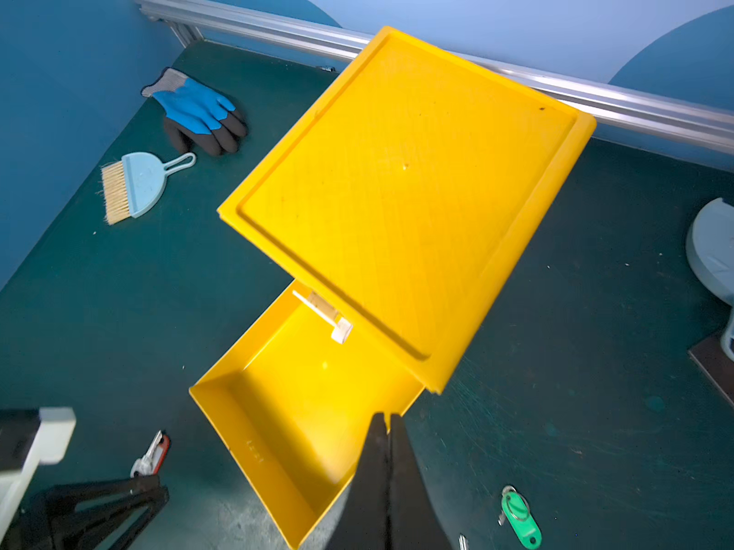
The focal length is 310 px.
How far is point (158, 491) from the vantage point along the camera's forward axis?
0.299m

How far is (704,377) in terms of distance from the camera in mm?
342

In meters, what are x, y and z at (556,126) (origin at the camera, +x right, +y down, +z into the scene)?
(0.137, -0.100, 0.216)

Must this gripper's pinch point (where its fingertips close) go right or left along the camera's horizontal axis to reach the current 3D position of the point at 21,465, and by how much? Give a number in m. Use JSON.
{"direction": "left", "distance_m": 0.243}

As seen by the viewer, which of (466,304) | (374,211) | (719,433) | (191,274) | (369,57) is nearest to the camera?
(466,304)

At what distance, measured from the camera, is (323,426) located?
0.377m

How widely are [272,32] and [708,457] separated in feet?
2.600

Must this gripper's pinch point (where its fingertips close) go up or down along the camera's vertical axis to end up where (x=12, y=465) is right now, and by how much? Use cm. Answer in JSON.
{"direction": "down", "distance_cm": 7.4}

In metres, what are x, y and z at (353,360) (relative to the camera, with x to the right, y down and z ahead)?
(-0.017, 0.101, 0.397)

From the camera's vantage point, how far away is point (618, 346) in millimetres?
364

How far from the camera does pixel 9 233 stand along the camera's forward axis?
503 mm

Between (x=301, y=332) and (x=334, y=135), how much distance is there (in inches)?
10.04

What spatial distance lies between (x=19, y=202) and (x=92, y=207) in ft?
0.289

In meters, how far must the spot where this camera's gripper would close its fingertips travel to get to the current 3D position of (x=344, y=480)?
0.309

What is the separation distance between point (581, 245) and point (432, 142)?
12.05 inches

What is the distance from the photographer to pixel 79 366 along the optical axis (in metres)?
0.447

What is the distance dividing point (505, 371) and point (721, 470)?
0.739ft

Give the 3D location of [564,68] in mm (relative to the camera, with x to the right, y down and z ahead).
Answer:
(258, -250, 387)

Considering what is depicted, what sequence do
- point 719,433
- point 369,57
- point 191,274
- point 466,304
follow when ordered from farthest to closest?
point 191,274 → point 719,433 → point 369,57 → point 466,304

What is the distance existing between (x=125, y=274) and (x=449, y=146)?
51.5cm

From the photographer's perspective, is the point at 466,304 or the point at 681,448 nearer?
the point at 466,304

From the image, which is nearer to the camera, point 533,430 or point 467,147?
point 467,147

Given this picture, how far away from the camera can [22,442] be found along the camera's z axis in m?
0.226

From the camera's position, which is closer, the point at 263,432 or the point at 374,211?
the point at 374,211

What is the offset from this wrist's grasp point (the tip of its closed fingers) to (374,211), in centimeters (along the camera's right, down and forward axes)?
(0.2, -9.0, 11.9)

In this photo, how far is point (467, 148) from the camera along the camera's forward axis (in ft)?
0.725

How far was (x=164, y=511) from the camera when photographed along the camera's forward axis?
375 millimetres
